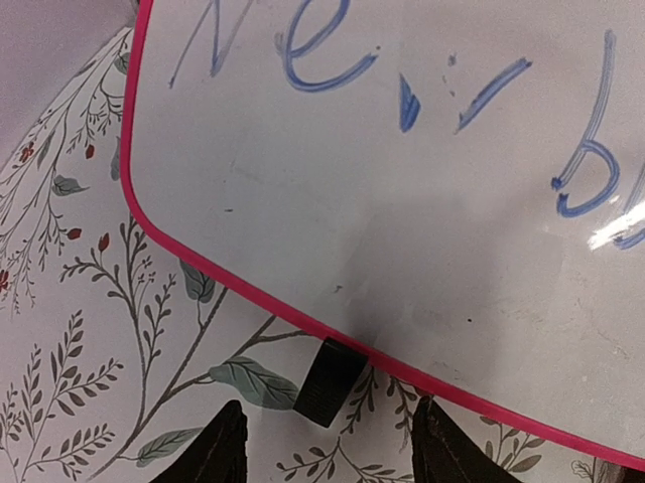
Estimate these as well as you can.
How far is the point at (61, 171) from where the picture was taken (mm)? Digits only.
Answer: 162
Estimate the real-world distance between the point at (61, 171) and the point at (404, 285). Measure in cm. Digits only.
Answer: 20.1
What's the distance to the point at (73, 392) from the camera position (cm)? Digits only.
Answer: 11.7
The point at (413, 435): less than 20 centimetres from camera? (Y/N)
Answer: Y
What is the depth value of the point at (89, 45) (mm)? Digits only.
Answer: 213
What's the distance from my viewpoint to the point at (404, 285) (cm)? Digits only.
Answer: 8.7
